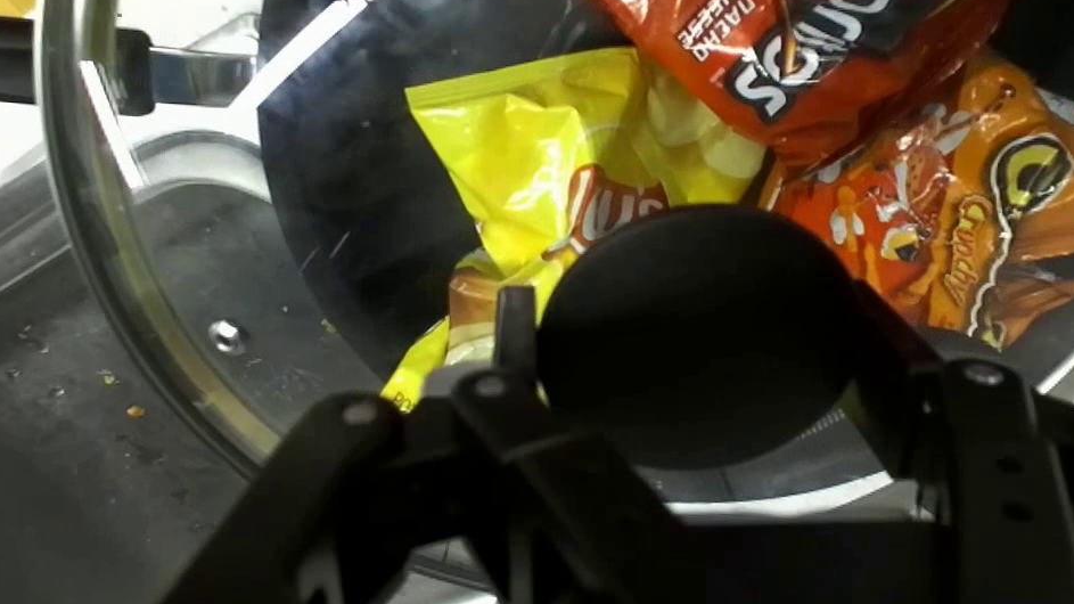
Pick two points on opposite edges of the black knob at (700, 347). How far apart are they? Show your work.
True size: about 4.9 cm
Opposite edges: (692, 208), (707, 466)
Size in pixels = sqrt((707 - 692)^2 + (466 - 208)^2) = 258 px
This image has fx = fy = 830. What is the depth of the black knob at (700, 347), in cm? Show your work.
Distance from the camera = focal length * true size / size in pixels = 830 * 4.9 / 258 = 15.8 cm
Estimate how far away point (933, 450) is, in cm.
11.5
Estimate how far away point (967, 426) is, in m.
0.11
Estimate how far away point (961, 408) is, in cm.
11.5
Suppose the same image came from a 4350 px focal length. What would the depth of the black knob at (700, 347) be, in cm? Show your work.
Distance from the camera = focal length * true size / size in pixels = 4350 * 4.9 / 258 = 82.6 cm
